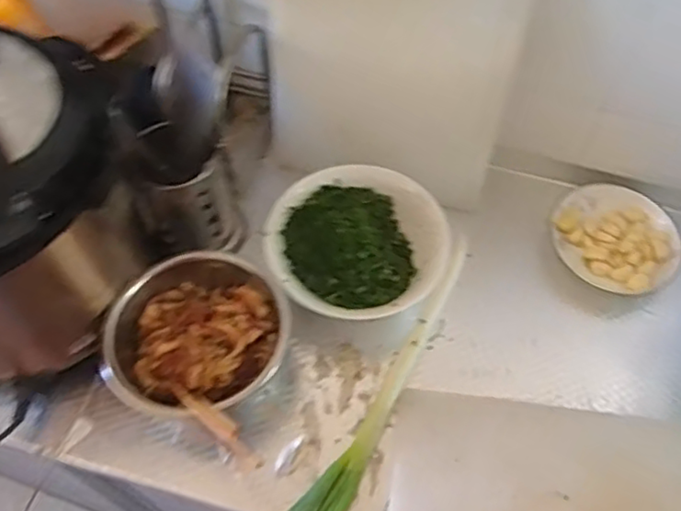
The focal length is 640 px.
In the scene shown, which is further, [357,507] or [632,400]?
[632,400]

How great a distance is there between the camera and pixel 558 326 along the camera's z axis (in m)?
0.814

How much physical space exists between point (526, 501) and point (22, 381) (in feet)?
1.848

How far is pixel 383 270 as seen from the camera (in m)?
0.786

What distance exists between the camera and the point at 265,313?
778 mm

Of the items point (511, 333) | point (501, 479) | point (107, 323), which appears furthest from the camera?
point (511, 333)

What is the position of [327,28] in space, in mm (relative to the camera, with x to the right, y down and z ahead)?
(-13, -280, 782)

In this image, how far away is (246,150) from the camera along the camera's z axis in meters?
0.987

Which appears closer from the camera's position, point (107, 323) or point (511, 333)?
point (107, 323)

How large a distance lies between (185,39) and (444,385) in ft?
1.813

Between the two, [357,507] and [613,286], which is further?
[613,286]

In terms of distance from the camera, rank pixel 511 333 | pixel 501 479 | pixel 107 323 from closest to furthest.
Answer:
1. pixel 501 479
2. pixel 107 323
3. pixel 511 333

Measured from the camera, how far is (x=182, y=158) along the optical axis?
0.822 meters

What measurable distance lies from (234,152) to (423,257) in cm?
35.0

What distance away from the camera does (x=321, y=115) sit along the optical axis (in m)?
0.850

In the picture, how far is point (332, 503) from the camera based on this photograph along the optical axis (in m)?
0.691

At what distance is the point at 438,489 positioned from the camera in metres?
0.661

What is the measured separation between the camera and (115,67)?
3.097ft

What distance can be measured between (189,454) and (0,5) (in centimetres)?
59.8

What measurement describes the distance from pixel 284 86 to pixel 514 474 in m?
0.557

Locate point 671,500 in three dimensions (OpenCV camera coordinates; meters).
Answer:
(0.338, 0.248, 0.635)

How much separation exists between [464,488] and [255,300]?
318 millimetres

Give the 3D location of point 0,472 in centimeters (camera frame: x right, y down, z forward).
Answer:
(-74.4, 47.8, 151.7)
